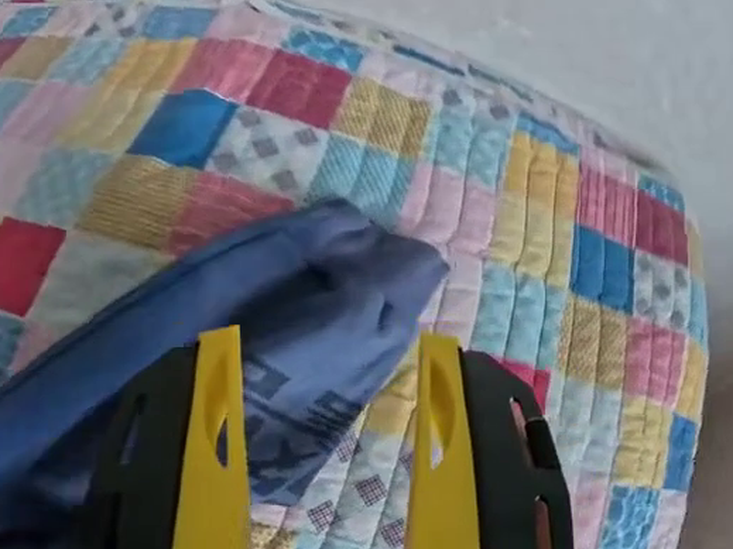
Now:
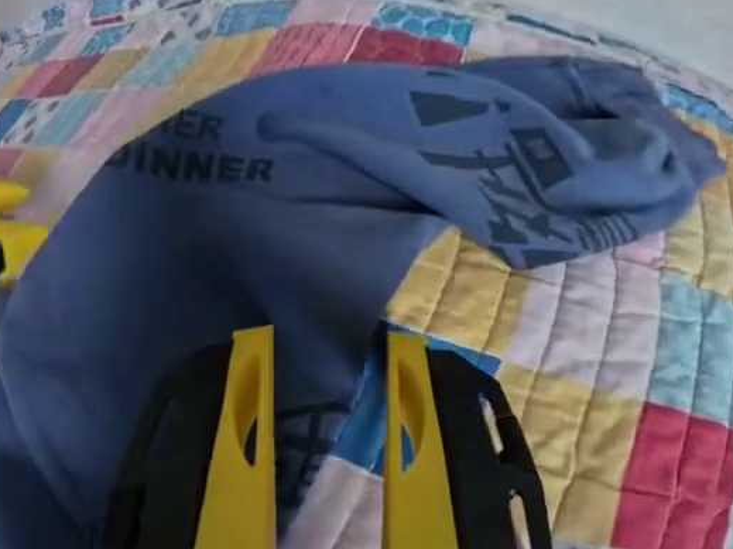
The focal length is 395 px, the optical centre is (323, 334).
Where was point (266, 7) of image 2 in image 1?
[188, 15]
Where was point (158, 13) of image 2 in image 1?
[82, 0]
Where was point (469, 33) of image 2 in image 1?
[359, 60]
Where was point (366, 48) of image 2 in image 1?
[273, 70]
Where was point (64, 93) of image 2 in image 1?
out of view
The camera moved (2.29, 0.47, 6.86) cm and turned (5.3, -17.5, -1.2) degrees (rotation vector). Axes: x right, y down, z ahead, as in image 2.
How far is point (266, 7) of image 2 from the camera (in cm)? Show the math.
In image 1: (188, 15)
Lens distortion: too large to triangulate
Depth ~ 26.1 cm
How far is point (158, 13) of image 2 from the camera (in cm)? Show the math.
In image 1: (82, 0)
Lens distortion: too large to triangulate
Depth ~ 31.6 cm
